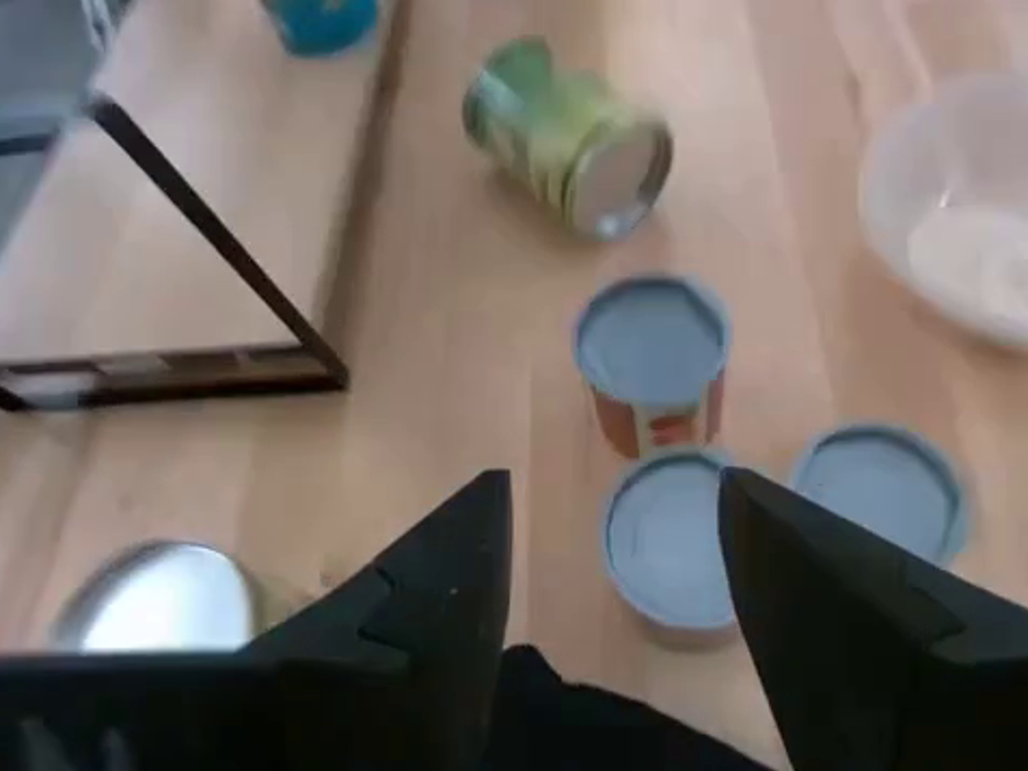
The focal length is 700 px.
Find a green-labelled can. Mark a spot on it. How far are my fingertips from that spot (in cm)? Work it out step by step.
Where the fingertips would meet: pixel (625, 507), depth ~ 10.9 cm
Green-labelled can: pixel (577, 143), depth ~ 33.2 cm
Forward = object depth - fingertip depth = 33.2 - 10.9 = 22.3 cm
Right of the fingertips ~ -0.1 cm
Down from the fingertips ~ -13.5 cm
Straight-line distance = sqrt(forward**2 + right**2 + down**2) = sqrt(22.3**2 + (-0.1)**2 + (-13.5)**2) = 26.1 cm
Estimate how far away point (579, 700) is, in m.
0.242
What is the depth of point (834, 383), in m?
0.321
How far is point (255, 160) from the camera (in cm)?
38.8
